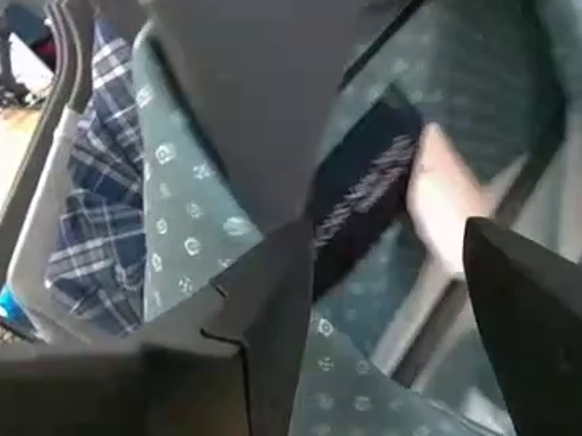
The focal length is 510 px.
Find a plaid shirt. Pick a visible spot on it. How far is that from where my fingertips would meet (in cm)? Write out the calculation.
Where the fingertips would meet: pixel (394, 244), depth ≈ 11.0 cm
Plaid shirt: pixel (98, 256), depth ≈ 32.1 cm
Ahead = object depth − fingertip depth = 32.1 − 11.0 = 21.1 cm
Right of the fingertips ≈ -16.7 cm
Down from the fingertips ≈ 4.5 cm
Straight-line distance = √(ahead² + right² + down²) = √(21.1² + (-16.7)² + 4.5²) = 27.3 cm
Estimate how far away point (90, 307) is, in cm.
31.7
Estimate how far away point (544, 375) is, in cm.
7.3
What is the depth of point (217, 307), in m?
0.07
